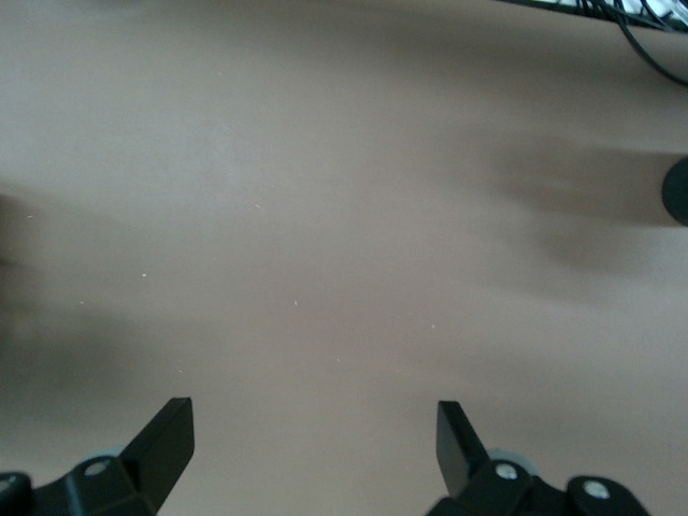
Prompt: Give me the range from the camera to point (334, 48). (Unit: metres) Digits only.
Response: 0.555

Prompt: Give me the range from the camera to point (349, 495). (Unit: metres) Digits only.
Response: 0.585

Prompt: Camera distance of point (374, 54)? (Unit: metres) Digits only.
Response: 0.553

